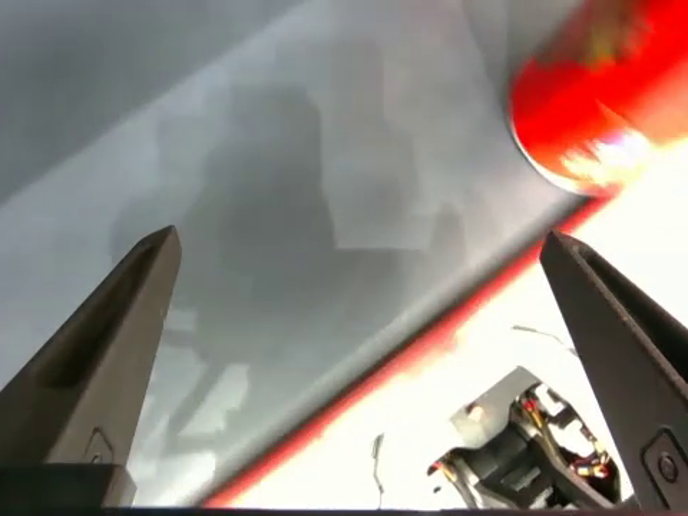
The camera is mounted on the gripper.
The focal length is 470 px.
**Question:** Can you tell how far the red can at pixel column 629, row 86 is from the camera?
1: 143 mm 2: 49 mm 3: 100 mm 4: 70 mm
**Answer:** 1

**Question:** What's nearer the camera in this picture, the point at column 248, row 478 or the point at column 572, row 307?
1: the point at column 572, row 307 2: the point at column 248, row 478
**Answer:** 1

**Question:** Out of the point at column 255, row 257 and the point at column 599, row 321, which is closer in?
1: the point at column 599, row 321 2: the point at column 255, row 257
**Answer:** 1

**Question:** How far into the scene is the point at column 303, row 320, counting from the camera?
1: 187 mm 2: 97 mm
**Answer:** 1

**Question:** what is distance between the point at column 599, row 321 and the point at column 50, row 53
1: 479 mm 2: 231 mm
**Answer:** 2

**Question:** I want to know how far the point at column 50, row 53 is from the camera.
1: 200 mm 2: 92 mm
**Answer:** 1

